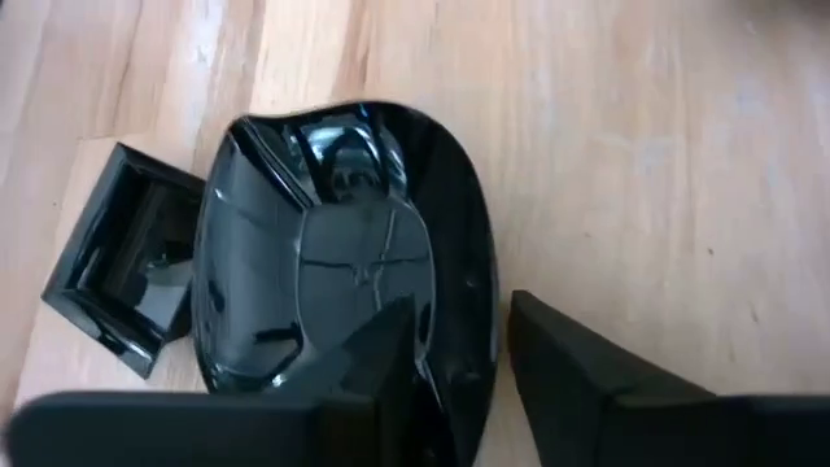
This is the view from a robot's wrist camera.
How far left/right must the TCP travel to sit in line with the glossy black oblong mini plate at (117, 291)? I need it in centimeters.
Left: 11.7 cm
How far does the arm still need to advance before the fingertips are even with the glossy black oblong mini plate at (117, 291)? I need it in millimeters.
35 mm
